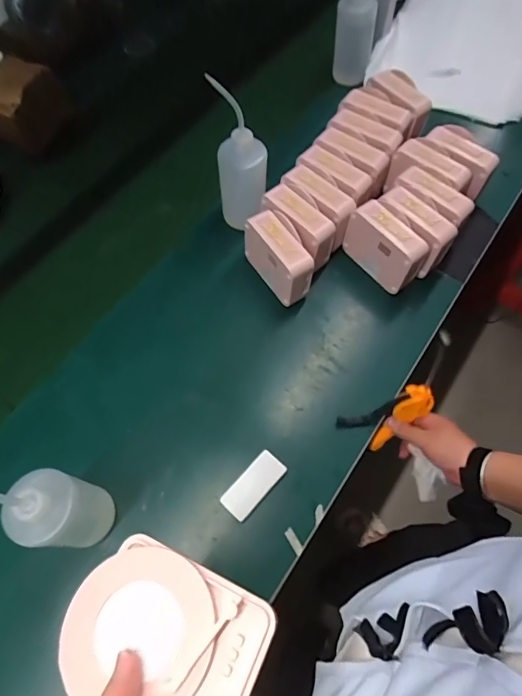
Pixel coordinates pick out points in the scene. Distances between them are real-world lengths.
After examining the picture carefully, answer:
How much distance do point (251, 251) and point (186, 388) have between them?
0.240m

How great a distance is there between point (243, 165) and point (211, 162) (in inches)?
4.42

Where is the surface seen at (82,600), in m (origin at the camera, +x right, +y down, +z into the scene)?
(-0.124, 0.176, 0.305)

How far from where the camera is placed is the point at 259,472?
58.5cm

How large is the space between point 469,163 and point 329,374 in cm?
39.8

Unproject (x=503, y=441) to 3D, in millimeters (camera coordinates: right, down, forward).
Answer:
(821, 316, 1489)

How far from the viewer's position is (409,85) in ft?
2.504

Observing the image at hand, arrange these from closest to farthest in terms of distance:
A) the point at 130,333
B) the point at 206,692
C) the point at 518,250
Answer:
the point at 206,692 → the point at 130,333 → the point at 518,250

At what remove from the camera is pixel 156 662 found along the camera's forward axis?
28.3cm

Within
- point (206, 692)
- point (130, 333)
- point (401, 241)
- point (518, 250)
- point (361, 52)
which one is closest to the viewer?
point (206, 692)

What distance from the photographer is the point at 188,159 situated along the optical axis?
0.749 metres

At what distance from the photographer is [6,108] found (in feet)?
2.522

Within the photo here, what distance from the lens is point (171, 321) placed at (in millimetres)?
716

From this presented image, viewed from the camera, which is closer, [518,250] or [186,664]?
[186,664]

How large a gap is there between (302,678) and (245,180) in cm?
93.3

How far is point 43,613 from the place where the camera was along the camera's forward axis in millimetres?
596

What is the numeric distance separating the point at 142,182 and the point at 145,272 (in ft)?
0.577

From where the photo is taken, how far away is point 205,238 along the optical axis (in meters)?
0.768

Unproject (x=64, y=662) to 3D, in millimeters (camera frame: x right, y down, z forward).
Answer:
(-129, 206, 288)

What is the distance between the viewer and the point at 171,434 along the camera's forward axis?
25.73 inches

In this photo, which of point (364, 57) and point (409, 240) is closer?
point (409, 240)

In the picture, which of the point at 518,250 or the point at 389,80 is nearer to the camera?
the point at 389,80

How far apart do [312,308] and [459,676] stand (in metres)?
0.545
